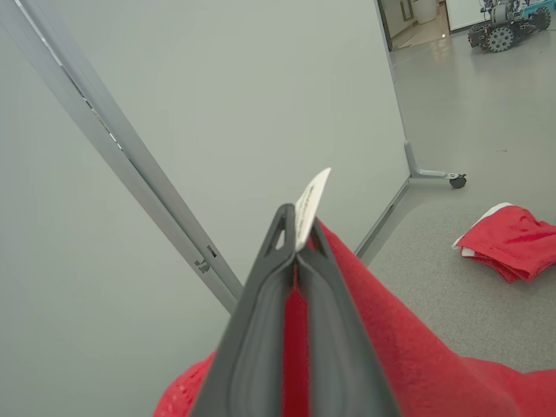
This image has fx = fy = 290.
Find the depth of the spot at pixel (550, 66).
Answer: Approx. 67.9 inches.
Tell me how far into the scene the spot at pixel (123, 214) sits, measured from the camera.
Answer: Approx. 20.1 inches.
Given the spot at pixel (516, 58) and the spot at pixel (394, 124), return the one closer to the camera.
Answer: The spot at pixel (394, 124).
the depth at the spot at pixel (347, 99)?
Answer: Approx. 34.3 inches.
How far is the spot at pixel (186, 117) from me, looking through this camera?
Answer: Approx. 22.3 inches.
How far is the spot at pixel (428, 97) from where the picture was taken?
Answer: Approx. 85.1 inches.
